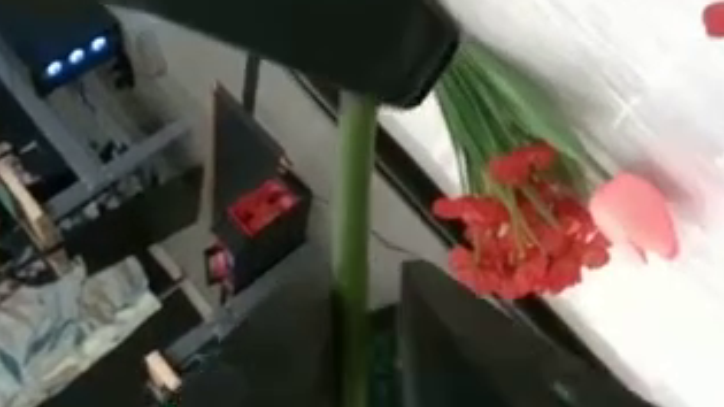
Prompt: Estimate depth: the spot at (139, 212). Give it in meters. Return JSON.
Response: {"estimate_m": 3.459}

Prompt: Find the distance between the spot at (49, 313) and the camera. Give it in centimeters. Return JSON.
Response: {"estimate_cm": 466.6}

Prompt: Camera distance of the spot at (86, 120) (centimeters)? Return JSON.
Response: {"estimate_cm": 337.3}

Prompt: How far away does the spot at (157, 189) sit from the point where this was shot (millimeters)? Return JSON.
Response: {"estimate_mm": 3402}

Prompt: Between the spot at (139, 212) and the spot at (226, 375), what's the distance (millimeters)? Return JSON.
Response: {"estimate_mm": 3547}

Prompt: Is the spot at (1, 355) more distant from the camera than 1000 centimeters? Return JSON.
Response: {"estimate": false}

